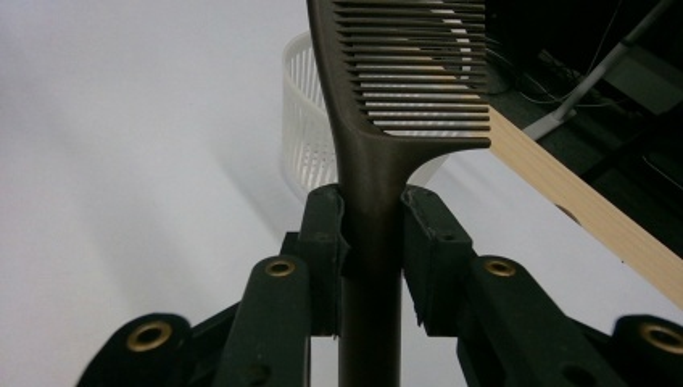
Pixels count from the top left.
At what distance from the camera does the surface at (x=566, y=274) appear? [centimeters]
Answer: 29.4
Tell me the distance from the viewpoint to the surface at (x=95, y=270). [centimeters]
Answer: 22.7
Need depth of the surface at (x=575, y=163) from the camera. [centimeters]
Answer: 139.8
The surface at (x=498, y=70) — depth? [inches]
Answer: 66.0
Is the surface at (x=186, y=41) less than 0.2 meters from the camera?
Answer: nope
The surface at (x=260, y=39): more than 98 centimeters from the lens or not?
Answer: nope
